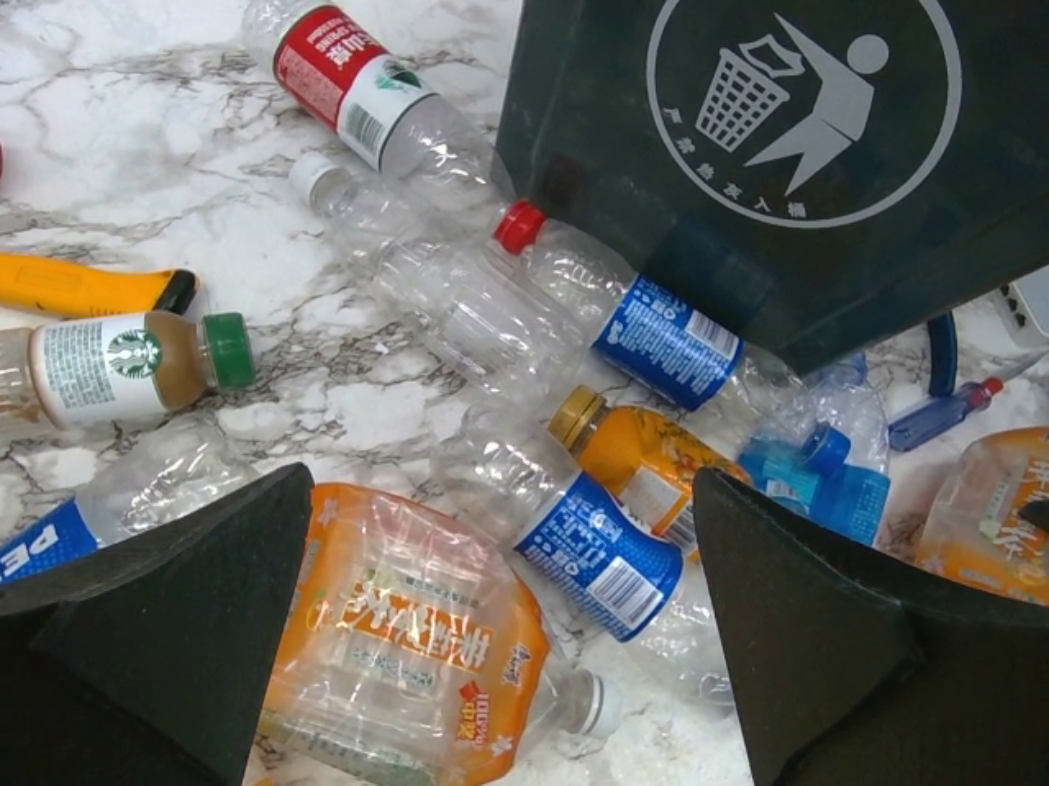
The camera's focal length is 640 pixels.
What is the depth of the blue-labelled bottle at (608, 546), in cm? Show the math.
Physical size ≈ 5.1 cm
Edge pixels: (567, 593), (632, 519)
Size in pixels = √((632 − 567)² + (593 − 519)²) = 98 px
Depth = focal length × physical size ÷ size in pixels = 640 × 5.1 ÷ 98 = 33.3 cm
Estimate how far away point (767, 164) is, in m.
0.301
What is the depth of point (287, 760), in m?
0.308
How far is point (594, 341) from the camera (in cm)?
39.1
